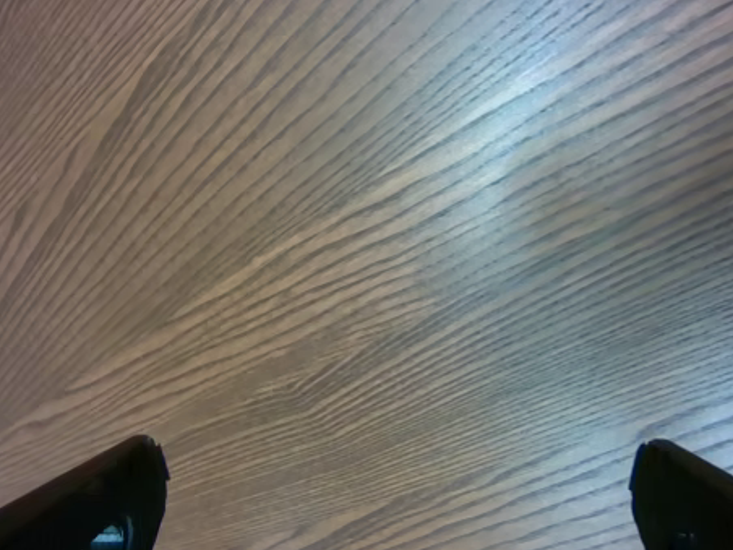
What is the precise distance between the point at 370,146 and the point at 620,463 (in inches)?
7.71

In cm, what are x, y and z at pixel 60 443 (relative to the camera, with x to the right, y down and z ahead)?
(-24.8, 13.7, 44.1)

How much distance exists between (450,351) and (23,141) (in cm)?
30.4

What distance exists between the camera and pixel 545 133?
0.219 m

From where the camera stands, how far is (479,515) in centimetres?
29.2

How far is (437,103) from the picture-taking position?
9.21 inches

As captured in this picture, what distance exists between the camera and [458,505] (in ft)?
0.971

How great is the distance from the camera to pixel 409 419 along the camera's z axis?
0.292 m

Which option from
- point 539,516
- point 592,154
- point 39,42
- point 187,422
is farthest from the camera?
point 187,422

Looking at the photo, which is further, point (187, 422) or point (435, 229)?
point (187, 422)

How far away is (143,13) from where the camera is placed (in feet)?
0.931

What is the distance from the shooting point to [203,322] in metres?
0.334

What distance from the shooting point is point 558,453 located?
0.261 metres

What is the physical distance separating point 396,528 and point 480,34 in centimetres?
27.7

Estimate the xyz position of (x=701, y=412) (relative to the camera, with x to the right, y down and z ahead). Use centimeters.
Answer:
(15.0, 6.2, 22.6)

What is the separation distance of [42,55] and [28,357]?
0.229 meters

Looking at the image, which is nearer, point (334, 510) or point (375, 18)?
point (375, 18)

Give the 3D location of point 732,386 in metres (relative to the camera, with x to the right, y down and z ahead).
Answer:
(0.158, 0.048, 0.217)

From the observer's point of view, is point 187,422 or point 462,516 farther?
point 187,422

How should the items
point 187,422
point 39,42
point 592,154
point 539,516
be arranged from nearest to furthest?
point 592,154 < point 539,516 < point 39,42 < point 187,422

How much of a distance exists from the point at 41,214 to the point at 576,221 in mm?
341

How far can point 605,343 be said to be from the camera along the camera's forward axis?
234 millimetres

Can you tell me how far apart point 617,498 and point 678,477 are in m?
0.210
